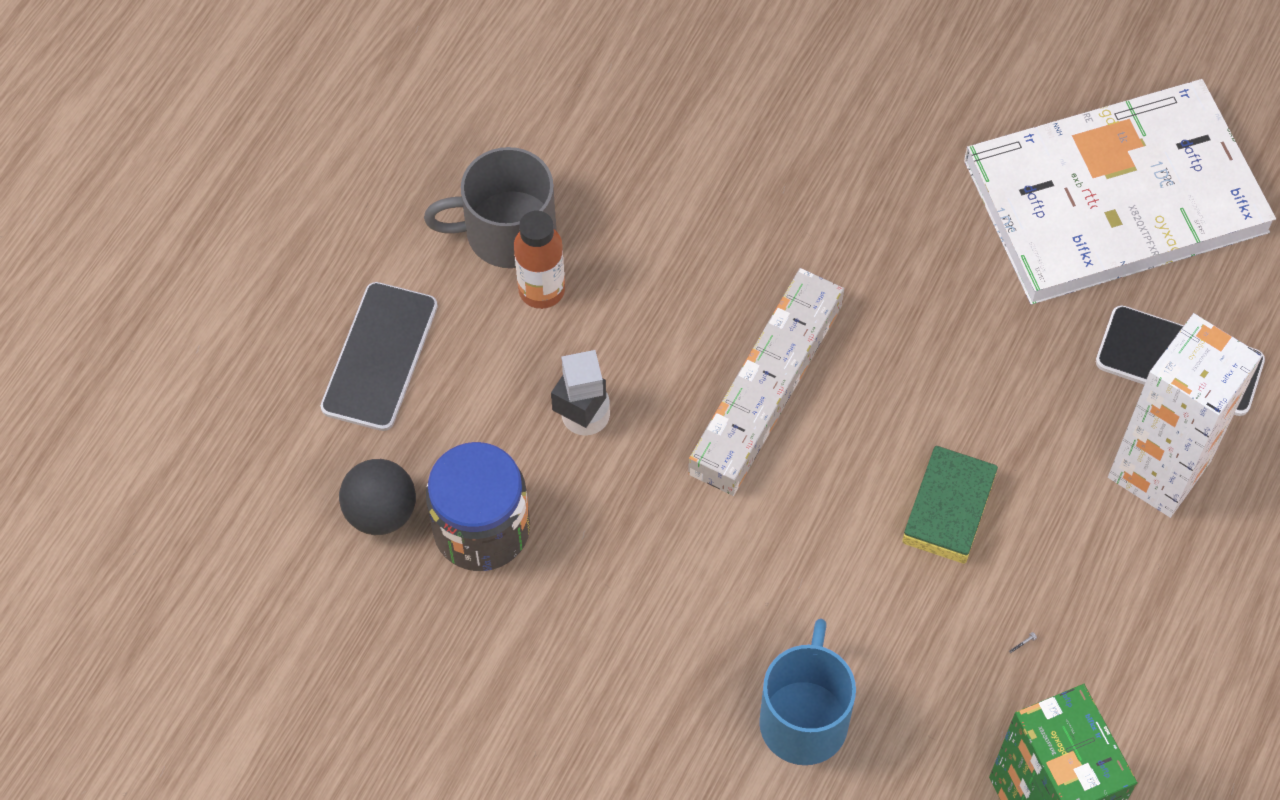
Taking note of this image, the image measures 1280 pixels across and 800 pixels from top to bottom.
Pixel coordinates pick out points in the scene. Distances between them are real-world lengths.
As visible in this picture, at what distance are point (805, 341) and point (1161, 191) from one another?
1.227 feet

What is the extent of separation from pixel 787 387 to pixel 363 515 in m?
0.39

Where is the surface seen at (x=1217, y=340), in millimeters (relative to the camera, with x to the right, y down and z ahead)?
(471, -49, 1953)

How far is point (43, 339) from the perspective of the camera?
2192 mm

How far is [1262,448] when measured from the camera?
7.006 feet

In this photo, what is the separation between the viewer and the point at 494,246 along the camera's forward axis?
2.19 metres

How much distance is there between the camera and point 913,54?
2329mm

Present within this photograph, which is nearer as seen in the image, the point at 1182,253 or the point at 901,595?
the point at 901,595

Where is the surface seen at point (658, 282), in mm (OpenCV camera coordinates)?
(17, -109, 2216)

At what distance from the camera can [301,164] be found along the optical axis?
227.6 cm

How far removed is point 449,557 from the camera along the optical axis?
2.08m

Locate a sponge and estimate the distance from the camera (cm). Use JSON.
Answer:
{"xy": [949, 504], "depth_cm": 208.5}

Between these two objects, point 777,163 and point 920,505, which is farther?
point 777,163

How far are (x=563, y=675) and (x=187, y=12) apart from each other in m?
0.79

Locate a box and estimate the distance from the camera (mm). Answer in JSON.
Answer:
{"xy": [765, 382], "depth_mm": 2128}

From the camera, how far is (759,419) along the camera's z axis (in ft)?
6.93

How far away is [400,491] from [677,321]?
1.036 feet

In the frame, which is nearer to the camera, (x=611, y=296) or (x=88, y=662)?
(x=88, y=662)

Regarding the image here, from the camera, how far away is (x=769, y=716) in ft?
6.40
